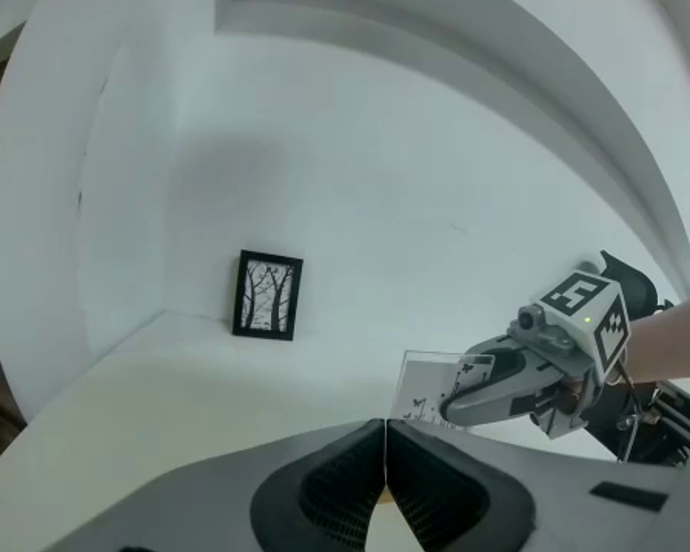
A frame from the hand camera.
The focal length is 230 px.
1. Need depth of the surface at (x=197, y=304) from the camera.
42.8 centimeters.
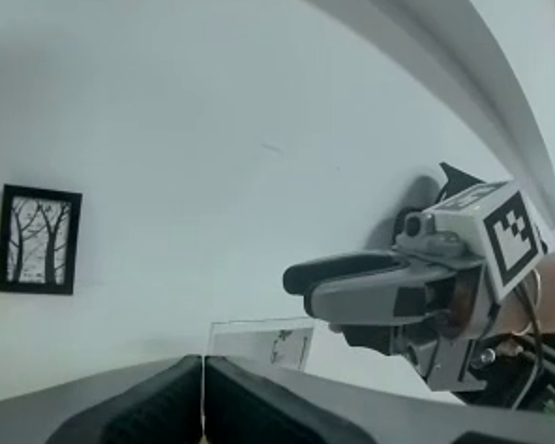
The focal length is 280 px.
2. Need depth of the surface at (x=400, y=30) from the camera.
61.9 centimeters.
